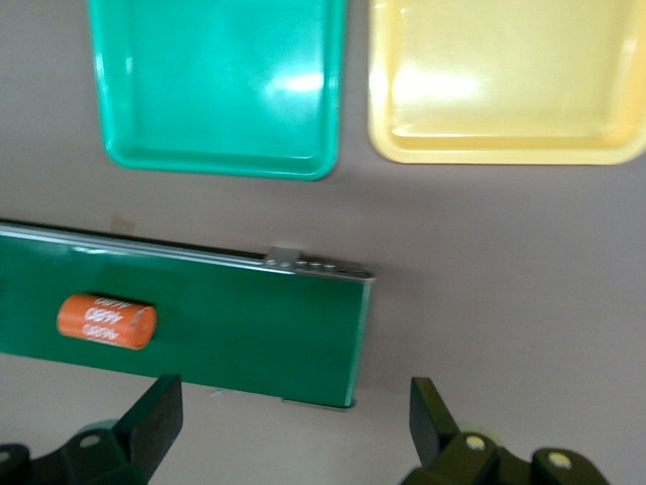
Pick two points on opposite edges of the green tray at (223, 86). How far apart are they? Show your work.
Real size ≈ 25.1 cm
Edge pixels: (98, 89), (339, 89)
Apparent size = 339 − 98 = 241 px
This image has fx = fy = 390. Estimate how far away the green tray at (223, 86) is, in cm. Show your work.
Depth = focal length × real size ÷ apparent size = 390 × 25.1 ÷ 241 = 40.6 cm
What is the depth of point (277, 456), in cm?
54.5
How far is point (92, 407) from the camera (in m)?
0.553
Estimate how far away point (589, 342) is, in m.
0.451
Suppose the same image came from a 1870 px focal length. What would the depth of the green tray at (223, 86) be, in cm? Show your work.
Depth = focal length × real size ÷ apparent size = 1870 × 25.1 ÷ 241 = 194.8 cm
